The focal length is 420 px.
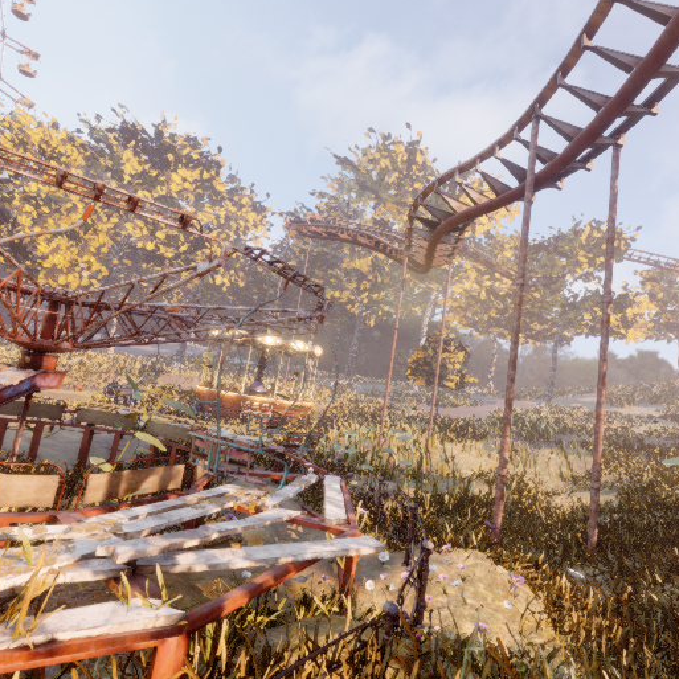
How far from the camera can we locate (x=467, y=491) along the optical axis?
1415cm

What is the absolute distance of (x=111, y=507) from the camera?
5.42 meters

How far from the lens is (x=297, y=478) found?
8212mm

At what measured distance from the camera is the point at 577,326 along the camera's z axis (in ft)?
140

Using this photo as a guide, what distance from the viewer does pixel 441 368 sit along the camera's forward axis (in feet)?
116

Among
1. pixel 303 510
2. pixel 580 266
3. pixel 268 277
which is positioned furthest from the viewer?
pixel 268 277

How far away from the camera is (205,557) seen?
4293 millimetres

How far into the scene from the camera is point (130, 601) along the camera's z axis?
3.31 m

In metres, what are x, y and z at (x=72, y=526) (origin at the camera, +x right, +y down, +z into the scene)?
(-2.71, 1.88, 4.47)

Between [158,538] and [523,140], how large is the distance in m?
10.9

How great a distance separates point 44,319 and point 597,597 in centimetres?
1013

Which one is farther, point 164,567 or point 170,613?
point 164,567

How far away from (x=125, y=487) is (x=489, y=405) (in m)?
47.0

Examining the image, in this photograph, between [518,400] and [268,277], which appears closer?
[518,400]

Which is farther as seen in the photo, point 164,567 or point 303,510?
point 303,510

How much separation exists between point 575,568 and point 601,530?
1.34 m

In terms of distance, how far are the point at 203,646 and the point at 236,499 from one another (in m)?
2.70

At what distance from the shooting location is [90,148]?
44468 mm

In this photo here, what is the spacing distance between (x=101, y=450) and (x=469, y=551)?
35.0 feet

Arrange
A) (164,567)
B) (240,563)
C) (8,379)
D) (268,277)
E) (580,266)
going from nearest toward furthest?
(164,567), (240,563), (8,379), (580,266), (268,277)

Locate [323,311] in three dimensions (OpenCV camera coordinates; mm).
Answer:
(-244, -484, 6949)

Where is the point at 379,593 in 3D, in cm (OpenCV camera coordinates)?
(64, 398, 686)

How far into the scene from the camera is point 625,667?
495cm
